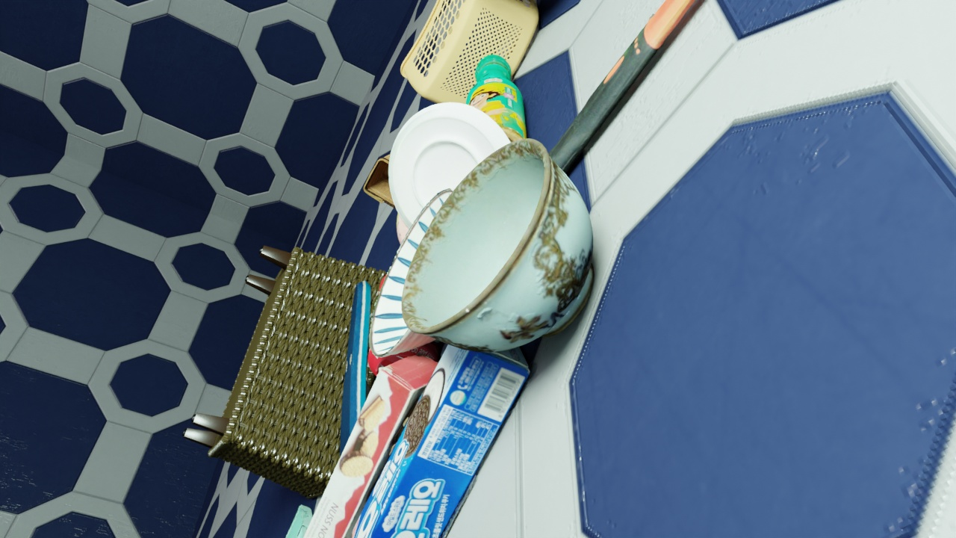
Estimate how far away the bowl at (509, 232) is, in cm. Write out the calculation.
Edge pixels: (501, 147), (501, 351)
Actual size ~ 15.0 cm
Size in pixels = 351 - 147 = 204 px
Focal length ~ 690 px
Depth = focal length * actual size / size in pixels = 690 * 15.0 / 204 = 50.7 cm
